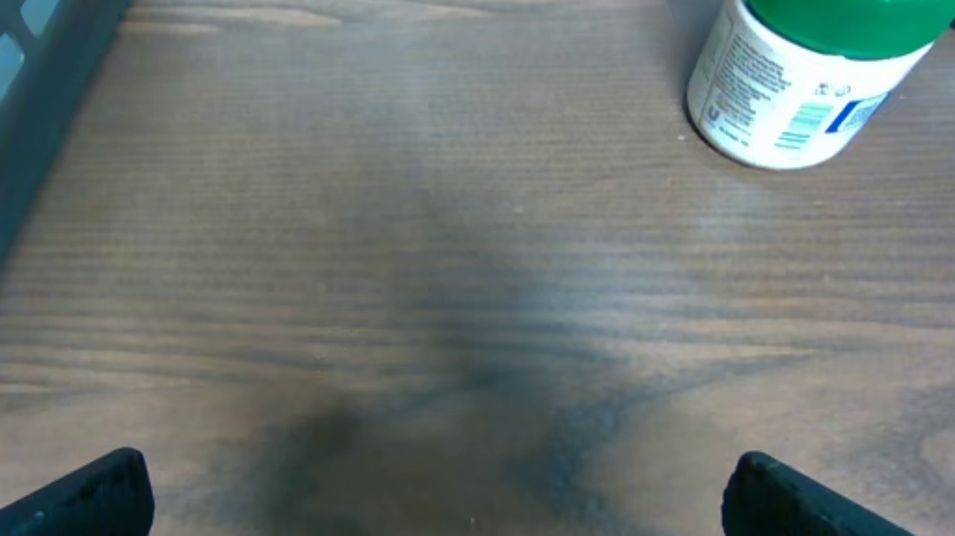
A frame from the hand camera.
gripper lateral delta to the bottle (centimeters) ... right 12.3
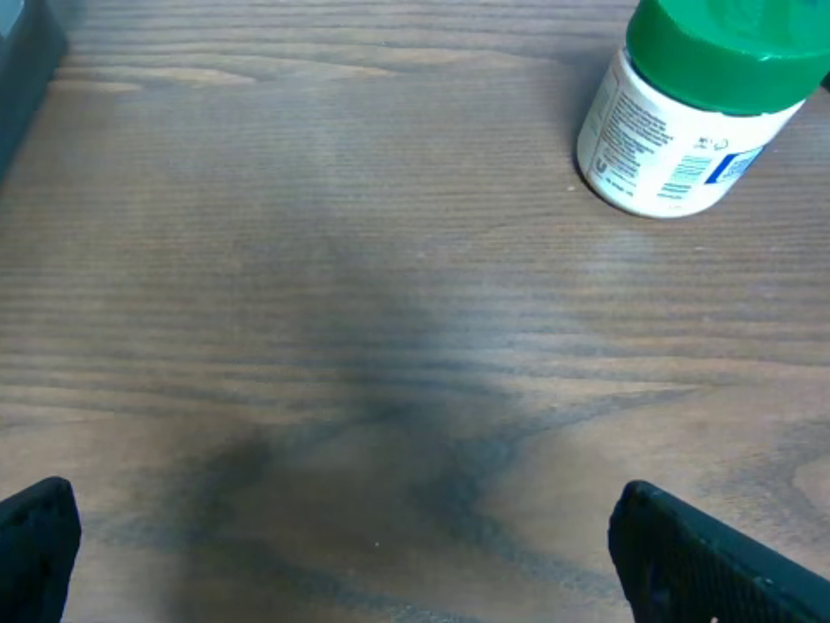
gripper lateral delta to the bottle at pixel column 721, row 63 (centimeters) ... right 12.3
